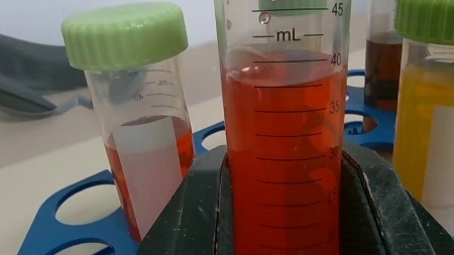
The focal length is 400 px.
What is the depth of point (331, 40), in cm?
7.5
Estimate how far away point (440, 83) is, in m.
0.114
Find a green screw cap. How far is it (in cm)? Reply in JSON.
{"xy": [126, 36], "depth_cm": 10.9}
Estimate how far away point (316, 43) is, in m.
0.074
